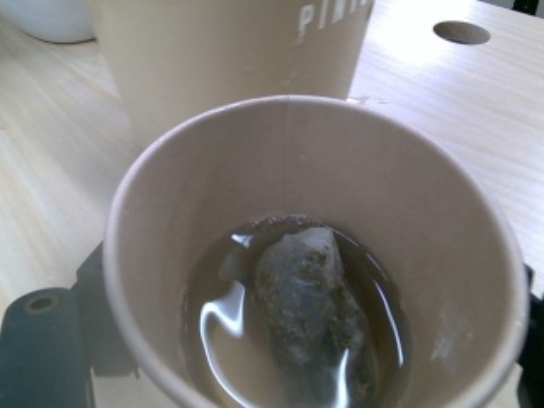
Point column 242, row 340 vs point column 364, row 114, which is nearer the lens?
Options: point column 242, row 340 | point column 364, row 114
point column 364, row 114

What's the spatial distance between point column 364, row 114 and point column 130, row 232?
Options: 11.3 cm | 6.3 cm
6.3 cm

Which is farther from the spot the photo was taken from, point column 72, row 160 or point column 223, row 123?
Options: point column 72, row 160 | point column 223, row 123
point column 72, row 160

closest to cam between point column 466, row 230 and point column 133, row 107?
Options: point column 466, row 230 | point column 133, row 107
point column 466, row 230

